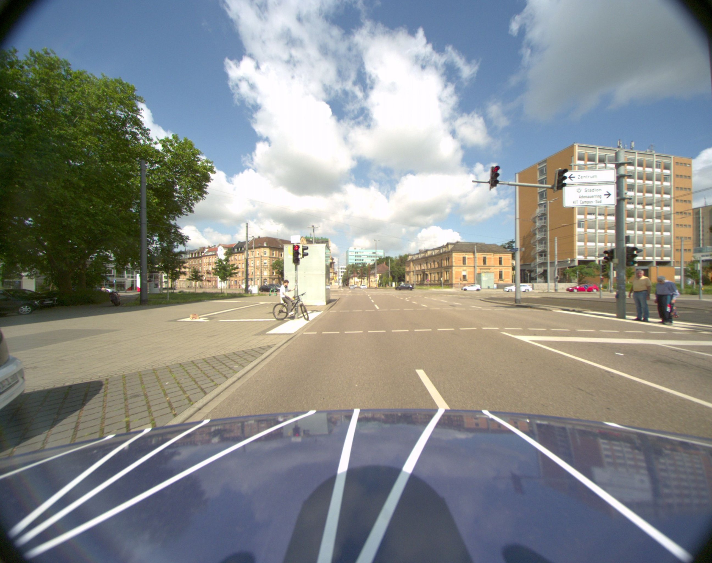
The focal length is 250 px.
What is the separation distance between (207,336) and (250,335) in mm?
1398

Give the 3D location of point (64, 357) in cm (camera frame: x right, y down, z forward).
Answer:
(-724, 180, 619)

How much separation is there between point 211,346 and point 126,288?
256ft

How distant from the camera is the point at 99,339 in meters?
7.96

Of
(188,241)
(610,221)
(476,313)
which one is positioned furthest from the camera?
(610,221)

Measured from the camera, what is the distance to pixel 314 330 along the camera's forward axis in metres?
8.87

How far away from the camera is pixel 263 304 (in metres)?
20.5

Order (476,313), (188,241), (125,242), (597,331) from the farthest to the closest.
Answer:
(188,241)
(125,242)
(476,313)
(597,331)

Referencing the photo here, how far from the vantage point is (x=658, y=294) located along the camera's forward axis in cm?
918

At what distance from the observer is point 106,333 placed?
8.82 metres

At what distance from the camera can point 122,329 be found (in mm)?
9584

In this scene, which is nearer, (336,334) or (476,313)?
(336,334)

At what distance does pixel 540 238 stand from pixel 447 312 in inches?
3235

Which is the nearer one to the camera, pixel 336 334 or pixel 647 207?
pixel 336 334

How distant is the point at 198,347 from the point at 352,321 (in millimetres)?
5572

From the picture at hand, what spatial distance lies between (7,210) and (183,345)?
65.2 feet

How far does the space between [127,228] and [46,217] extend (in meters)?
5.12

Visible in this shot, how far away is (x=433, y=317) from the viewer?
10.9 m

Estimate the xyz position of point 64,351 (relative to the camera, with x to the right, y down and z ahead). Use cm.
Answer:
(-783, 179, 669)

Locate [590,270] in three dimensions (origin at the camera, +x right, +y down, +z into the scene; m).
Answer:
(57.39, -3.28, 61.65)

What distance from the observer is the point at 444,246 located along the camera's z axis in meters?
79.0

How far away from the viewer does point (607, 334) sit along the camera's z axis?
774 centimetres

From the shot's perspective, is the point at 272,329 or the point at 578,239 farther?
the point at 578,239
